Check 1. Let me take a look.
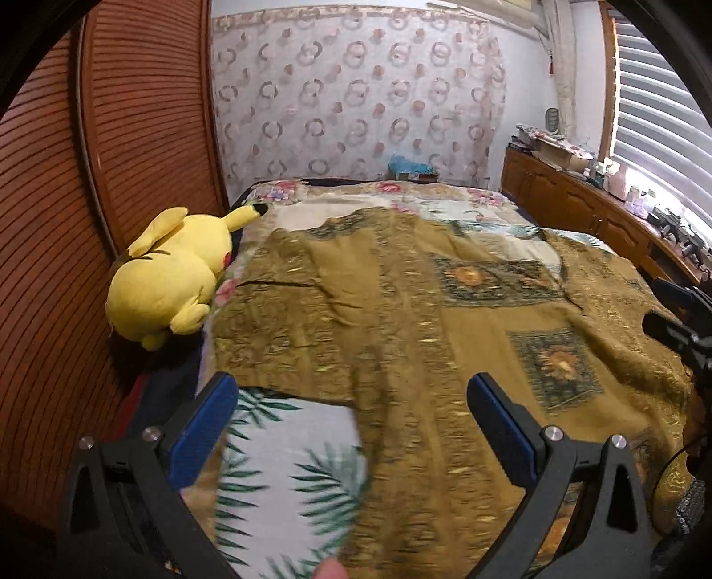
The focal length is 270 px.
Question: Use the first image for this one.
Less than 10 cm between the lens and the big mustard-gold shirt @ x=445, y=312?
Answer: No.

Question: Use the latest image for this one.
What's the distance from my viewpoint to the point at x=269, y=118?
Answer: ~168.5 cm.

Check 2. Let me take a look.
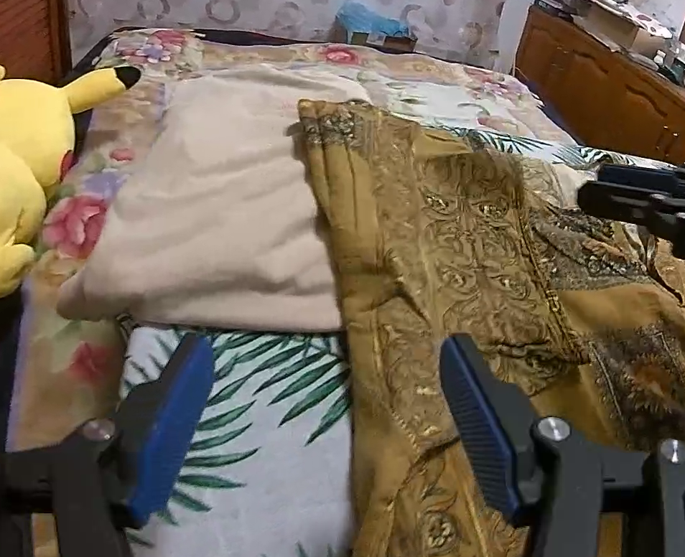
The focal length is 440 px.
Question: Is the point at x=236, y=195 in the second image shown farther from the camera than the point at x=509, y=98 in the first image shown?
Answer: No.

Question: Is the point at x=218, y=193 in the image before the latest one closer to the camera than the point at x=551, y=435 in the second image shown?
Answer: No.

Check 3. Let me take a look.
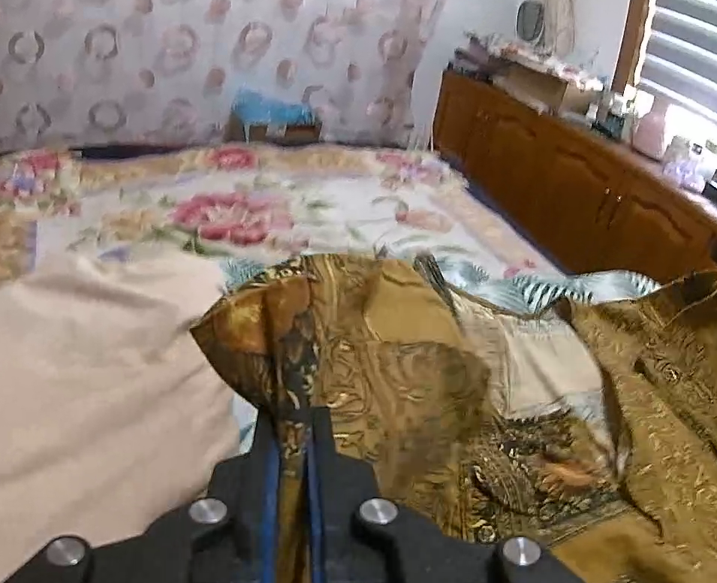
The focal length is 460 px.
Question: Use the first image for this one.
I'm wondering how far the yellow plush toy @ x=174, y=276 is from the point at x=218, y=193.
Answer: ~83.9 cm.

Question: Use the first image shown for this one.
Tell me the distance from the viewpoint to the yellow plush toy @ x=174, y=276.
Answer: ~45.5 cm.

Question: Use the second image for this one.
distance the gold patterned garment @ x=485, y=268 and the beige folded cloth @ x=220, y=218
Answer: ~16.9 cm.

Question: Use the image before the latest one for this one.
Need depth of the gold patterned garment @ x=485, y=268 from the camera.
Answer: ~27.8 cm.

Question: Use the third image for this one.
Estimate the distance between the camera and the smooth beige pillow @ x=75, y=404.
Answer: ~19.1 cm.

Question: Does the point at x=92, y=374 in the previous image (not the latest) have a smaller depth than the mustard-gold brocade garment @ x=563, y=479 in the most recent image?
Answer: No.

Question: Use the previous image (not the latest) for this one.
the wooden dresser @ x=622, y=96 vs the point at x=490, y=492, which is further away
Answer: The wooden dresser @ x=622, y=96.

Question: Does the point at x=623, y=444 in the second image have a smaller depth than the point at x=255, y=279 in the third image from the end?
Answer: Yes.

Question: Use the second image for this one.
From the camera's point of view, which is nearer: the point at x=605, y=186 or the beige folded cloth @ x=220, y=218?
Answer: The point at x=605, y=186.

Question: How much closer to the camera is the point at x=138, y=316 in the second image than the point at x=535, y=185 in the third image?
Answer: 156.9 cm.

